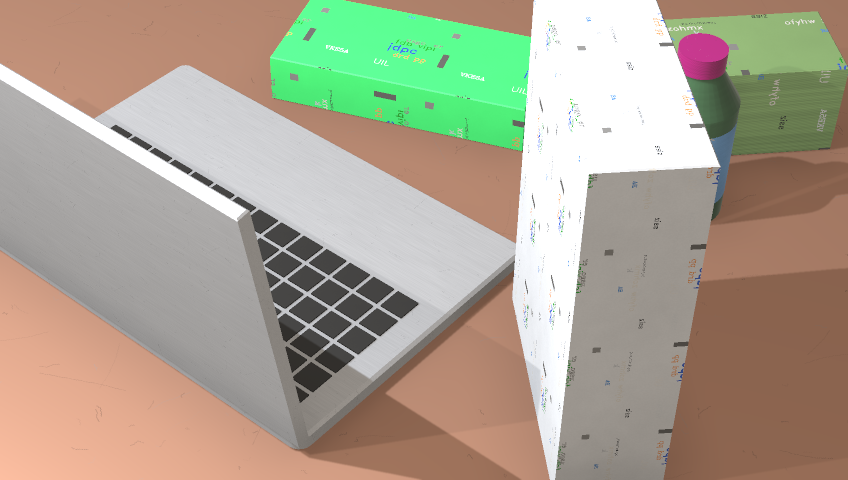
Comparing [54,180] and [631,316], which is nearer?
[631,316]

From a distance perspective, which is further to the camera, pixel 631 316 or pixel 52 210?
pixel 52 210

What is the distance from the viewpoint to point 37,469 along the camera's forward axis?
32.78 inches

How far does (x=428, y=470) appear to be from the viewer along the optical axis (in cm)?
83.6

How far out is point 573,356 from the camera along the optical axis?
75.2cm

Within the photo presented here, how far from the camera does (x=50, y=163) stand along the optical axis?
2.637 ft

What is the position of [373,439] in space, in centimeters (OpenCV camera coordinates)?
(-2.8, 11.0, 85.1)

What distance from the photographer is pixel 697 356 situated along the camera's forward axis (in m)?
0.90

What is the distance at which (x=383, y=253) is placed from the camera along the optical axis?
946mm

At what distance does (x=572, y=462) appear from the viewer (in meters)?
0.81

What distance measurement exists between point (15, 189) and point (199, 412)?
162 millimetres

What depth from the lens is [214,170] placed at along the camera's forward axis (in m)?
1.00

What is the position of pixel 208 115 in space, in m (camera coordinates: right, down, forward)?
(-0.145, -0.084, 1.046)

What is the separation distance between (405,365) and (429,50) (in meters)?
0.27

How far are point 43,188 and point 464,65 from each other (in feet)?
1.09

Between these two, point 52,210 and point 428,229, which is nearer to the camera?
point 52,210

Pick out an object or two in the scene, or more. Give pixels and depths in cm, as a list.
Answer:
- laptop (200,255): 75.1 cm

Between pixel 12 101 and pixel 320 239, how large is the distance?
235mm
